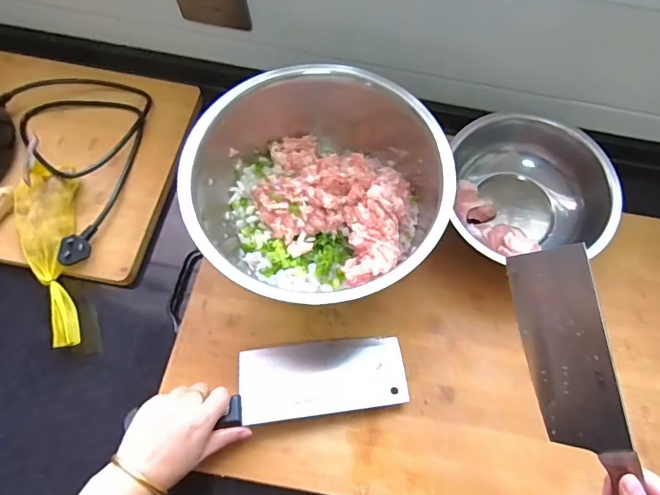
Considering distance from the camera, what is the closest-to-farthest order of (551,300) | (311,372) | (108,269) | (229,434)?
(551,300), (229,434), (311,372), (108,269)

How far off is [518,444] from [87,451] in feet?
1.532

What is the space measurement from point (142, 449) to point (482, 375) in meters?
0.350

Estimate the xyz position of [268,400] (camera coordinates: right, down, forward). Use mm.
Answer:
(-62, 162, 466)

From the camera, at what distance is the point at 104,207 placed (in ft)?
1.908

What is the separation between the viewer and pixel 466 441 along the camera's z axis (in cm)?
45.5

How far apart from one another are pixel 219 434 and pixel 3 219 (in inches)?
15.27

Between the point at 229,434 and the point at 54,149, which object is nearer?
the point at 229,434

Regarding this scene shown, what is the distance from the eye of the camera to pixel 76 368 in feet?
1.758

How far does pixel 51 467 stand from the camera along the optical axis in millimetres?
496

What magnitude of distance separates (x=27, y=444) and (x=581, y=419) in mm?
573

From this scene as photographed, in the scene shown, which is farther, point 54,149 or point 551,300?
point 54,149

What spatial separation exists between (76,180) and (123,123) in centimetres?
10.3

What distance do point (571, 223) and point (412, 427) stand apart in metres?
0.303

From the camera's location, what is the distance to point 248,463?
456mm

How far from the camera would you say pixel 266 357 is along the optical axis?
1.608 ft

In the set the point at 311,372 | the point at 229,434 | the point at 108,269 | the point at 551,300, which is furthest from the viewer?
the point at 108,269

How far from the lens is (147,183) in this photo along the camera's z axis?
587mm

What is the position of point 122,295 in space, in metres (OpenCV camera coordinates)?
(-0.250, 0.060, 0.567)

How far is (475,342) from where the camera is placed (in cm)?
49.5

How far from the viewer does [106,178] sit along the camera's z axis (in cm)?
59.6

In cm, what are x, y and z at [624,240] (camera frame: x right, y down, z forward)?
(36.6, -0.9, 51.6)

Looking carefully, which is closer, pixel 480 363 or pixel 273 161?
pixel 480 363
